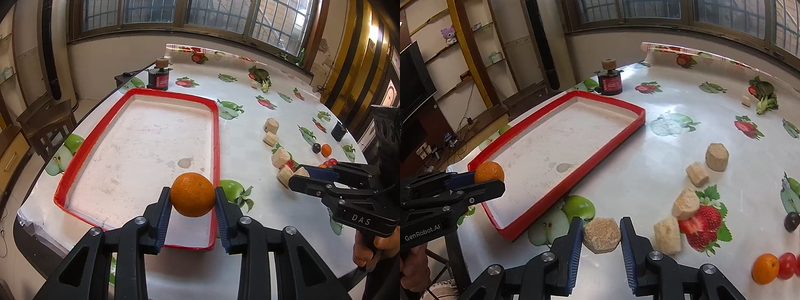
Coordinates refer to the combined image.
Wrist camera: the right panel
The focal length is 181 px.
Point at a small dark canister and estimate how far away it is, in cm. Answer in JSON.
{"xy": [610, 83], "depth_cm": 39.8}
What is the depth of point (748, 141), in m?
0.25
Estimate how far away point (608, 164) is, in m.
0.27
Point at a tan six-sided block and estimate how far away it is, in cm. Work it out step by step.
Position in the image: (601, 234)
Edges: (602, 217), (602, 254)
Span in the image = 254 - 217 = 37 px
Real span ≈ 2.4 cm
Distance from the camera = focal length · real span / span in the image = 181 · 2.4 / 37 = 11.7 cm
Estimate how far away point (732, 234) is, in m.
0.16
